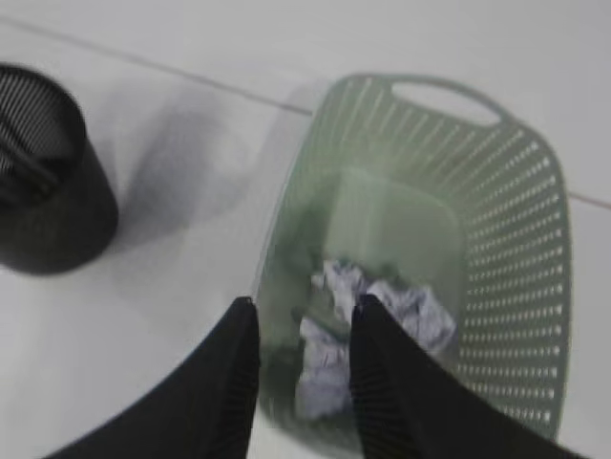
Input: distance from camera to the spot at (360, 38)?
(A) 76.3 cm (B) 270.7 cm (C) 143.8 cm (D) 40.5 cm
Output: D
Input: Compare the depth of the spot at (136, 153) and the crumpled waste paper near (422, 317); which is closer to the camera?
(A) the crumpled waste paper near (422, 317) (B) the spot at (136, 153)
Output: A
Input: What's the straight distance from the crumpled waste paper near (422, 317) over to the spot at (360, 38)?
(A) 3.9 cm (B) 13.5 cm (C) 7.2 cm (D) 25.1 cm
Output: D
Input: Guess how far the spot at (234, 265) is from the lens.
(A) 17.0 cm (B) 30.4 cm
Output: B
